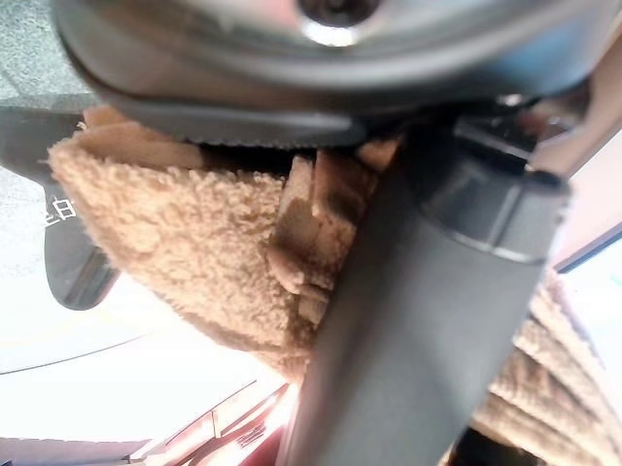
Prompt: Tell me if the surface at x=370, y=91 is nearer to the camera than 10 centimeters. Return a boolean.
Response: true

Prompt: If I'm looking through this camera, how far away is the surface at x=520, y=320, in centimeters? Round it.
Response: approximately 6 centimeters

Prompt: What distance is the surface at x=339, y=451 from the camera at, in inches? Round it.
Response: approximately 3 inches

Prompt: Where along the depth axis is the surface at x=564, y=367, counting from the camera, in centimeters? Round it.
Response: approximately 8 centimeters

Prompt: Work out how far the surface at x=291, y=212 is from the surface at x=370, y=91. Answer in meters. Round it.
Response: approximately 0.03 meters

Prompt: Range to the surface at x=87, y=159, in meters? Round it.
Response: approximately 0.07 meters

